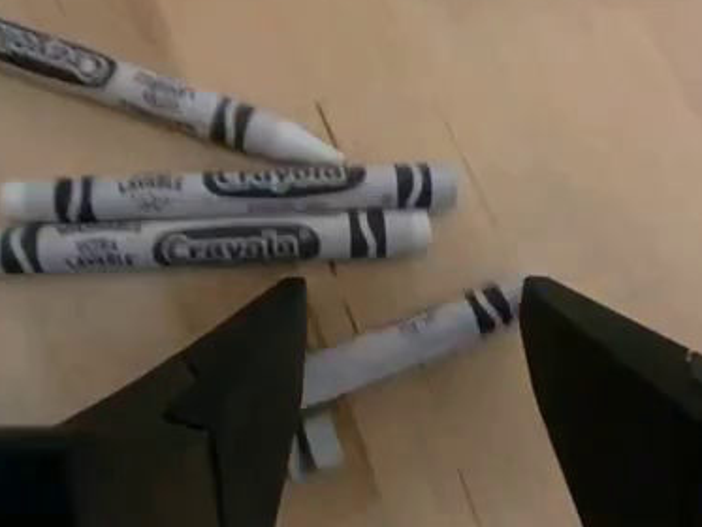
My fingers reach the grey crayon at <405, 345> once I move 0.3 centimetres to the left, 0.8 centimetres down and 0.2 centimetres back.
